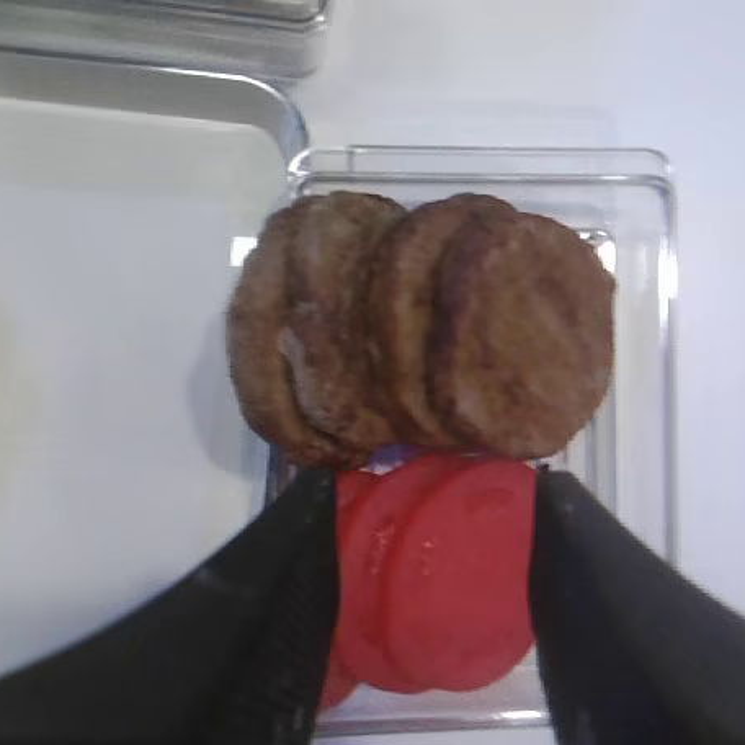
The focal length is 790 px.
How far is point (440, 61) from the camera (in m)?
0.324
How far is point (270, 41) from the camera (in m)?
0.296
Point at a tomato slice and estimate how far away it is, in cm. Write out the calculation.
Location: (458, 629)
Edge pixels: (457, 690), (459, 471)
Span in pixels = sqrt((459 - 457)^2 + (690 - 471)^2) = 219 px
Actual span ≈ 7.6 cm
Distance from the camera = focal length * actual span / span in pixels = 790 * 7.6 / 219 = 27.4 cm
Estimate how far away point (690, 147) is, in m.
0.331
